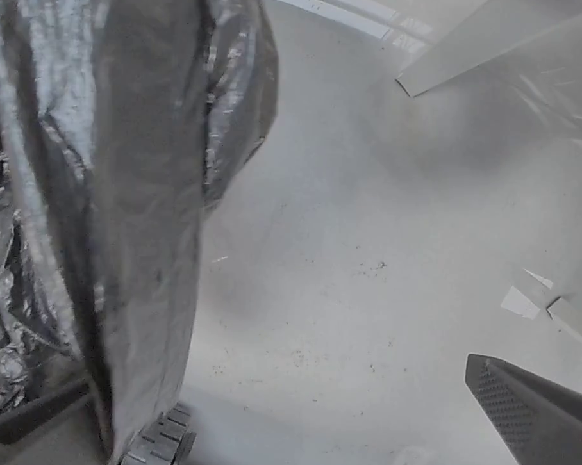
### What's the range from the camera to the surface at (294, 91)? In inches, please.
11.8 inches.

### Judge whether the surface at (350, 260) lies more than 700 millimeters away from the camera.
No.

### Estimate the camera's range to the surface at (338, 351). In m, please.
0.379 meters.

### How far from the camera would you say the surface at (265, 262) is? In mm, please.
353 millimeters.

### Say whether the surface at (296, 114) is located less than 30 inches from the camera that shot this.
Yes.

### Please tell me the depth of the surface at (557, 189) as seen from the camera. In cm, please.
30.4 centimeters.

